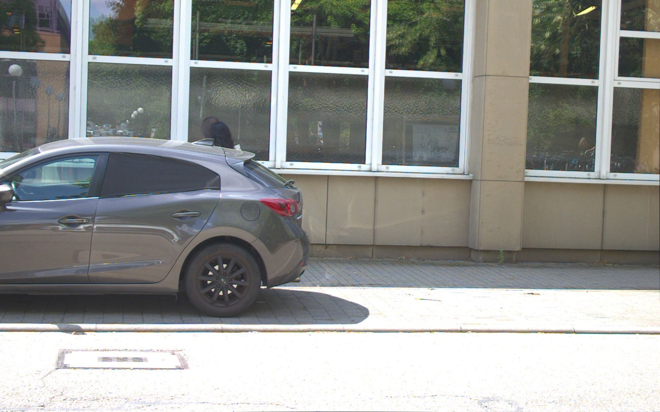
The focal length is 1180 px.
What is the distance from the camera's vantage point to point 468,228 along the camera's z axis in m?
14.3

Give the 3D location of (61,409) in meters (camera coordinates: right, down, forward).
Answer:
(-1.51, 1.17, 6.66)

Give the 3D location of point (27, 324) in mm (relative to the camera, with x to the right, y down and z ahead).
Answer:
(-2413, 981, 9466)

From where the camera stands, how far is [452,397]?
7310 mm

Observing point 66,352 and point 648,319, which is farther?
point 648,319

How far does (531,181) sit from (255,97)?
3.44 metres

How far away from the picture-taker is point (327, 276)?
12783 millimetres

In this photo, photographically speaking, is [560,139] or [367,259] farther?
[560,139]

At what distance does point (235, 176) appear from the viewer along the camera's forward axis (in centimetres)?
1004

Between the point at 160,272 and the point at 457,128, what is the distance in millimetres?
6842

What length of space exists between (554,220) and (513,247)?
820 millimetres

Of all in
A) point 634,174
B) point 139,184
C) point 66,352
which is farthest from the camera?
point 634,174

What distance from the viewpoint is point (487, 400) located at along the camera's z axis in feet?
23.8

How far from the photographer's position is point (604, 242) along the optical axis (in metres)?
14.6

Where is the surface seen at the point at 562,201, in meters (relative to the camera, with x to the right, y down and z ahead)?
(2.89, 0.00, 14.50)

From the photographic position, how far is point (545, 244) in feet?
47.6

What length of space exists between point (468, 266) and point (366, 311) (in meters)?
3.56

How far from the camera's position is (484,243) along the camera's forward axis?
14189 mm

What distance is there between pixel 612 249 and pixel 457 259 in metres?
1.99

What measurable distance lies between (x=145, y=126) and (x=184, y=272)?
14.1 ft

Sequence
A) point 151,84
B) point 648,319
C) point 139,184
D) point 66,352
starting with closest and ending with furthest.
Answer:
point 66,352 < point 139,184 < point 648,319 < point 151,84

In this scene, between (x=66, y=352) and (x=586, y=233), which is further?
(x=586, y=233)

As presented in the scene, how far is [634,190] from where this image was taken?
1465 centimetres
